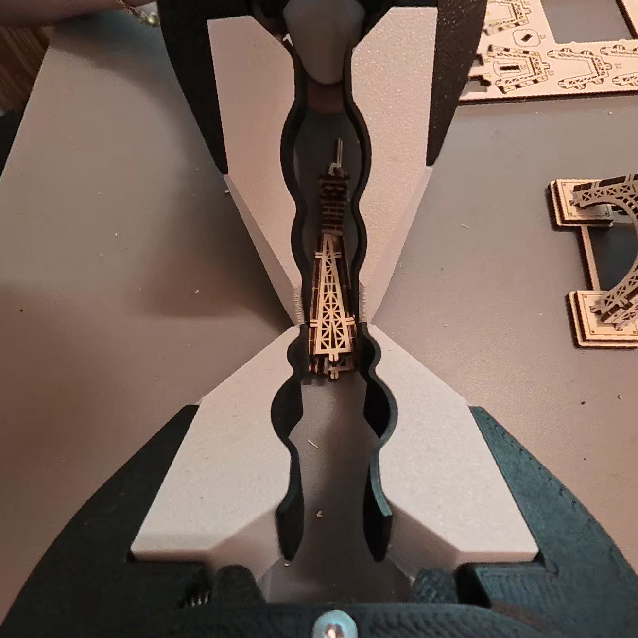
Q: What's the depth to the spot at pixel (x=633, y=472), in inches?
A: Roughly 5 in from the viewpoint.
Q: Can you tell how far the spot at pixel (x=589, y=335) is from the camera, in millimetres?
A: About 154 mm.
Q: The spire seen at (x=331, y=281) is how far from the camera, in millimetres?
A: 162 mm from the camera.
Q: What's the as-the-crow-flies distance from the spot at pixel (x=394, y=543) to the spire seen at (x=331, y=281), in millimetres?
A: Somewhere around 110 mm.
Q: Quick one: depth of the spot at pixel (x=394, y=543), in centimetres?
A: That's 7 cm.
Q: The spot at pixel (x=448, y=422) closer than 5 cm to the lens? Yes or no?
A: No.
